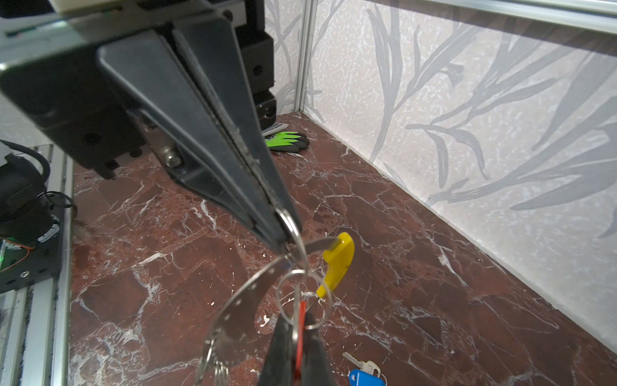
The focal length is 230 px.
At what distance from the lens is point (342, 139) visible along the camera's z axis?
2.606ft

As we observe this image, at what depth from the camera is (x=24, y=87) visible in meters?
0.062

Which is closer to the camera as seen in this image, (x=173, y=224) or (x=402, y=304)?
(x=402, y=304)

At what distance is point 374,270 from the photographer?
44.7 cm

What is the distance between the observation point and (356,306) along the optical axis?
1.292 feet

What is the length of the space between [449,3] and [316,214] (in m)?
0.461

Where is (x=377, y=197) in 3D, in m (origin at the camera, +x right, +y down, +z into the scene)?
(0.173, 0.011, 0.601)

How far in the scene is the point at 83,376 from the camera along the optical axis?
10.59 inches

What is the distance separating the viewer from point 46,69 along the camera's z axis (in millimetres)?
62

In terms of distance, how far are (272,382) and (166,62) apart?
0.311 feet

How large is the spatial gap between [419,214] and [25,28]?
63.3 centimetres

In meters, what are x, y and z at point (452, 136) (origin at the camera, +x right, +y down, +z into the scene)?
(0.326, -0.121, 0.550)

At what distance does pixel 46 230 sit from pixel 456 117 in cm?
82.4

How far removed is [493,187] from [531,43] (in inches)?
9.80

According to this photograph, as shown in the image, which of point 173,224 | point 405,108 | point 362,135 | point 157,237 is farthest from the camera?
point 362,135

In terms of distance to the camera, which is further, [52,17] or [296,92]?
[296,92]

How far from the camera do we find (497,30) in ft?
1.440

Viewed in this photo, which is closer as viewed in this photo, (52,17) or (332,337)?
(52,17)

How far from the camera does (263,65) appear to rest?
121mm

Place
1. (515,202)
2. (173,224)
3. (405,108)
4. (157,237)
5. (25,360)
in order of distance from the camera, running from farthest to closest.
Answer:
(405,108) → (515,202) → (173,224) → (157,237) → (25,360)

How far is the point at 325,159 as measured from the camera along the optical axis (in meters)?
0.689

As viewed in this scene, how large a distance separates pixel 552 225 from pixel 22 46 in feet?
2.214

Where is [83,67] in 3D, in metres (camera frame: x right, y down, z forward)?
(-0.072, -0.038, 0.068)
